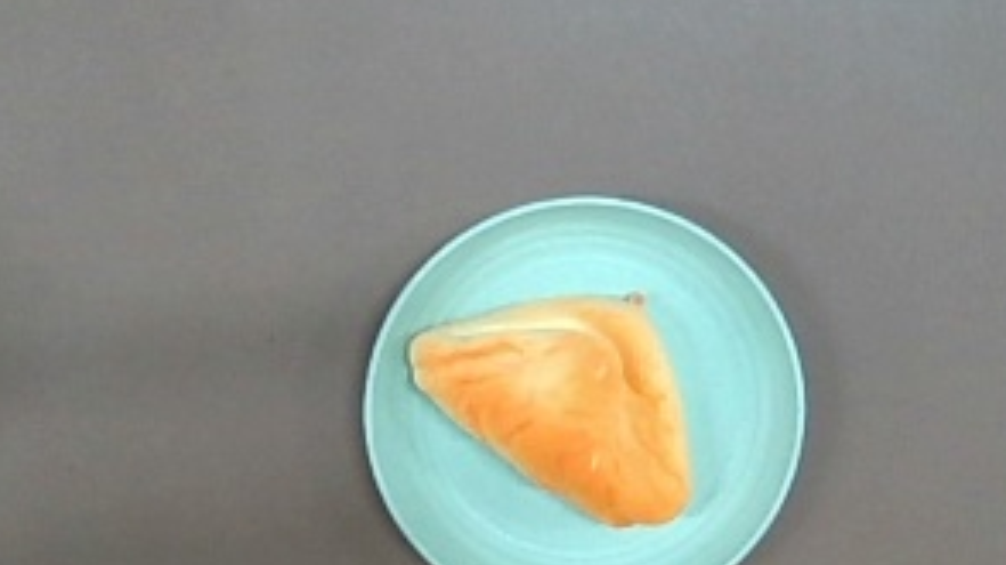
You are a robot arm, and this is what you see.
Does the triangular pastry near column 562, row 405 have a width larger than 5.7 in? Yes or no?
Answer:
no
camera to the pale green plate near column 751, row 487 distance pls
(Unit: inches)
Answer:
24.4 in
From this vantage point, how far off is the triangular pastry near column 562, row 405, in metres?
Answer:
0.581 m
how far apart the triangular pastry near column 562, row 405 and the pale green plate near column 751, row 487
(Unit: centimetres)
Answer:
10.5 cm
